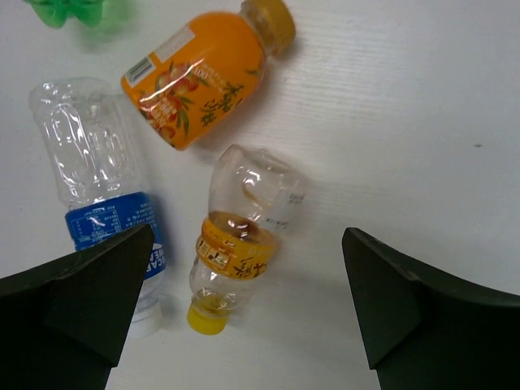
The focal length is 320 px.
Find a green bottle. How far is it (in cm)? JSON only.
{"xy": [91, 15], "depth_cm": 24.7}
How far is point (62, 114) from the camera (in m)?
0.247
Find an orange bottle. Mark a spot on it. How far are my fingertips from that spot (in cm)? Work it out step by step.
Where the fingertips would meet: at (246, 235), depth ~ 14.9 cm
Orange bottle: at (206, 69), depth ~ 19.6 cm
Forward = object depth - fingertip depth = 19.6 - 14.9 = 4.7 cm
Right of the fingertips ~ -2.7 cm
Down from the fingertips ~ -9.7 cm
Straight-line distance = sqrt(forward**2 + right**2 + down**2) = sqrt(4.7**2 + (-2.7)**2 + (-9.7)**2) = 11.1 cm
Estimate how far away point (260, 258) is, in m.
0.226
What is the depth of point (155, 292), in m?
0.279
